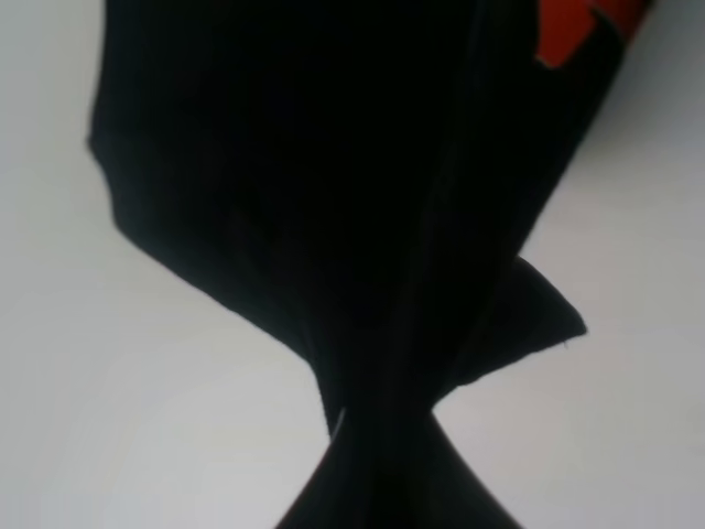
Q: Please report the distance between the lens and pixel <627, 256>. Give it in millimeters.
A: 259 mm
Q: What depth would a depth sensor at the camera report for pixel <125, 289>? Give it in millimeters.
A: 337 mm
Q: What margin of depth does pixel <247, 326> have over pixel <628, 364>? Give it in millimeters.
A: 52 mm
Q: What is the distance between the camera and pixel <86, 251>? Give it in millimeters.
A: 338 mm
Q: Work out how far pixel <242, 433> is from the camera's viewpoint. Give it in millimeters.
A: 338 mm
